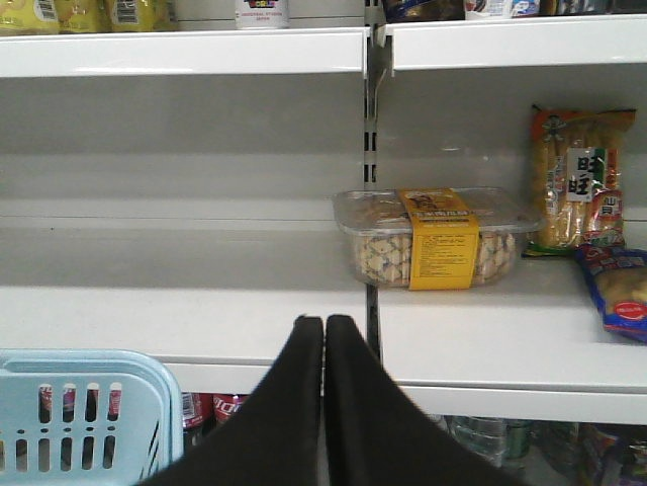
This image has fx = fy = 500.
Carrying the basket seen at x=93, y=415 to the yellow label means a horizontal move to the right in the frame.
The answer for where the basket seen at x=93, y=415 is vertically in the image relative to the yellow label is down.
